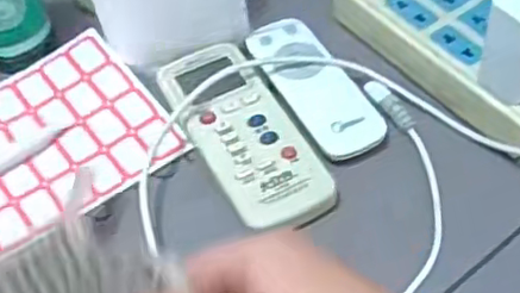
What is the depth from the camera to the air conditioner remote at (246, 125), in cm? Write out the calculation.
Opposite edges: (191, 53), (304, 224)
Physical size parallel to the image plane ≈ 11.8 cm
Apparent size = √((304 − 191)² + (224 − 53)²) = 205 px
Focal length ≈ 740 px
Distance = focal length × physical size / apparent size = 740 × 11.8 / 205 = 42.6 cm
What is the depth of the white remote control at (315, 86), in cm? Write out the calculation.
Opposite edges: (268, 24), (365, 153)
Physical size parallel to the image plane ≈ 9.8 cm
Apparent size = √((365 − 268)² + (153 − 24)²) = 161 px
Distance = focal length × physical size / apparent size = 740 × 9.8 / 161 = 45.0 cm
